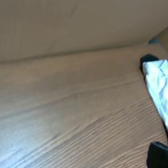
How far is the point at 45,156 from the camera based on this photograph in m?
0.425

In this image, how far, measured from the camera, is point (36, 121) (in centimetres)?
46.2

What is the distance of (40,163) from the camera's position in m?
0.411

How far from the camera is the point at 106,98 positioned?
621 mm

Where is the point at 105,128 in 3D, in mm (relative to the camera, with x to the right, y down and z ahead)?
(63, 137, 550)

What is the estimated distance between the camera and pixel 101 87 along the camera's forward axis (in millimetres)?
641

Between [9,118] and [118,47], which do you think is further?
[118,47]

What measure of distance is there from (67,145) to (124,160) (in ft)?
0.590

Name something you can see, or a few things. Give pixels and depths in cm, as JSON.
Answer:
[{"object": "cardboard wall", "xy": [54, 19], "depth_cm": 44.9}]

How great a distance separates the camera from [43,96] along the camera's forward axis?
51.2 cm

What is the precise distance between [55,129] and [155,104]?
1.421 feet

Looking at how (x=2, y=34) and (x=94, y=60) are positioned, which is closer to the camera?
(x=2, y=34)

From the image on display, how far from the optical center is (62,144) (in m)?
0.460

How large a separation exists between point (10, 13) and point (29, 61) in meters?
0.210

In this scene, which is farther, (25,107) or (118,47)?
(118,47)

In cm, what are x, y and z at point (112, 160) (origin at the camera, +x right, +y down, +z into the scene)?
(7.8, 21.5, 50.3)

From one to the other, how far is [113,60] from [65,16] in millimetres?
353

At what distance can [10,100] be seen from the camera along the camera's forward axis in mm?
460
